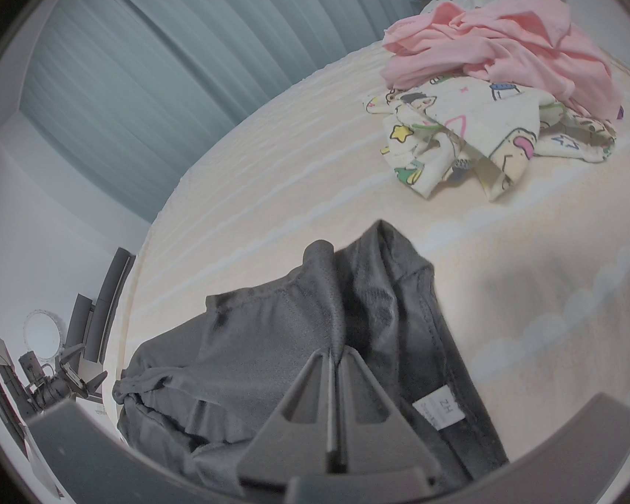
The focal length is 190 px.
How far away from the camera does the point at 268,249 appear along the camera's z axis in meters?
0.195

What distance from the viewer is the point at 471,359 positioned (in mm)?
71

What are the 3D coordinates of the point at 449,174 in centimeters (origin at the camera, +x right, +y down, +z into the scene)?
(9.1, -5.3, 10.6)

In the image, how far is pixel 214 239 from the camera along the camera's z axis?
281mm

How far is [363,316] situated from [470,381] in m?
0.068

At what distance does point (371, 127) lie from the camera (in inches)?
8.14

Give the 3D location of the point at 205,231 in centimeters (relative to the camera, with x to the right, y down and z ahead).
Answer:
(-20.1, -3.7, 32.5)

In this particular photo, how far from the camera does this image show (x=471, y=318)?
0.261ft

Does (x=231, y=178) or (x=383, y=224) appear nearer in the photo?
(x=383, y=224)

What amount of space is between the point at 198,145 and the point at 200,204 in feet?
4.337

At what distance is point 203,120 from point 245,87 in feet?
1.348

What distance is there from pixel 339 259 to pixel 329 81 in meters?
0.610

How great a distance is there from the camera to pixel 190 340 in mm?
185

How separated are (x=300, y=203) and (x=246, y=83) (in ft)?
4.549

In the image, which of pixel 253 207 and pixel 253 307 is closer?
pixel 253 307

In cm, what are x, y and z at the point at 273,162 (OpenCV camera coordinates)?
(-7.3, -15.2, 30.6)

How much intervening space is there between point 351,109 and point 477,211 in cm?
26.9

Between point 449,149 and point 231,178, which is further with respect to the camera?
point 231,178

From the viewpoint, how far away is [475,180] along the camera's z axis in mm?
108

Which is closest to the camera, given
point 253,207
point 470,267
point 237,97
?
point 470,267

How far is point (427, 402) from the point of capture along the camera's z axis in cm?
7.0

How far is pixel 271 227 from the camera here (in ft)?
0.689

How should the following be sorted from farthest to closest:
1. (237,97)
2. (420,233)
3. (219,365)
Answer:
1. (237,97)
2. (219,365)
3. (420,233)
